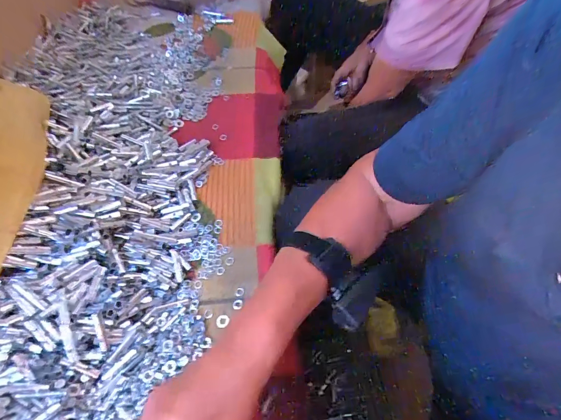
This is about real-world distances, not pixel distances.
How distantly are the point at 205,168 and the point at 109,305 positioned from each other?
10.71 inches

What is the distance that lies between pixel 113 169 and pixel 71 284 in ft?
0.664

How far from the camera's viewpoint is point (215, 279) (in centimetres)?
46.5

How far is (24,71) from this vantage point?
627 mm

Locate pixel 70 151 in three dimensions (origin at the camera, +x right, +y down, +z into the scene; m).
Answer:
(-0.330, -0.092, 0.502)

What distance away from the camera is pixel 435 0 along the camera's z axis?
443 mm

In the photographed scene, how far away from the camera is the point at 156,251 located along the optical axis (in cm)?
47.0

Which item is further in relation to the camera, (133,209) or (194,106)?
(194,106)

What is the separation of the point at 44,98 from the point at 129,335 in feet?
1.419

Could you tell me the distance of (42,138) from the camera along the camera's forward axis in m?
0.489

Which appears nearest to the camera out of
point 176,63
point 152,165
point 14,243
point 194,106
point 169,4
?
point 14,243

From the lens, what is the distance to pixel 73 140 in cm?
52.8

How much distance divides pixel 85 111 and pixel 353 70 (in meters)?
0.649

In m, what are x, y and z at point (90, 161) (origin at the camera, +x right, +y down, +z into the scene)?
(-0.306, -0.078, 0.515)

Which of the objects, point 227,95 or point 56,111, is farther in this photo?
point 227,95

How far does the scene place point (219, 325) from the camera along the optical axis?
0.430 metres

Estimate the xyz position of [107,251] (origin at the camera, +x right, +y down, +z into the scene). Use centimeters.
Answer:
(-23.3, 5.5, 43.0)

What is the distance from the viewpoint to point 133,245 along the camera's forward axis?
45.8 cm

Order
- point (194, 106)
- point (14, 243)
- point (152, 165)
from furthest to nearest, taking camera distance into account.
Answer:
1. point (194, 106)
2. point (152, 165)
3. point (14, 243)

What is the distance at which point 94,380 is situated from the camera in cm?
36.9

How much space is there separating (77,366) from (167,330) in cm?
10.2

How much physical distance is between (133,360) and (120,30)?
797 millimetres

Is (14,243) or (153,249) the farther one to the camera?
(153,249)
